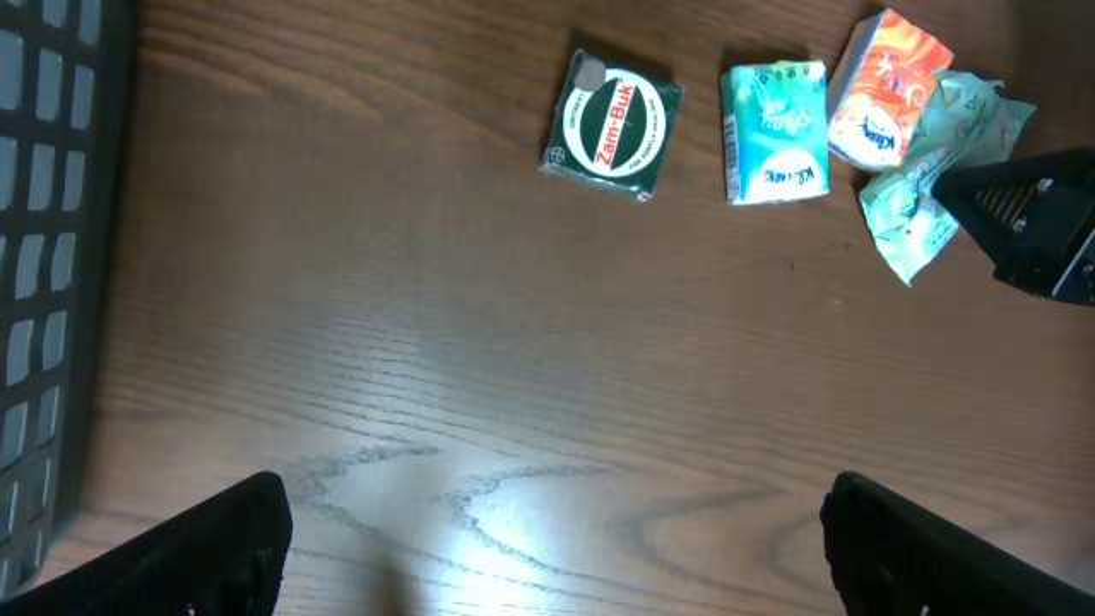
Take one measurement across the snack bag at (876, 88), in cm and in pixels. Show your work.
Actual span: about 5.3 cm
Edges: (837, 69), (921, 110)
Span in pixels = sqrt((921 - 837)^2 + (110 - 69)^2) = 93 px
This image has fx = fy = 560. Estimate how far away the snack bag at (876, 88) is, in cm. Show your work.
Depth = focal length * actual span / span in pixels = 560 * 5.3 / 93 = 31.9 cm
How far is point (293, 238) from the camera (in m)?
0.306
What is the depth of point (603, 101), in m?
0.292
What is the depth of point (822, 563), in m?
0.375
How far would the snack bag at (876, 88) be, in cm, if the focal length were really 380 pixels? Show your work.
Depth = focal length * actual span / span in pixels = 380 * 5.3 / 93 = 21.7 cm
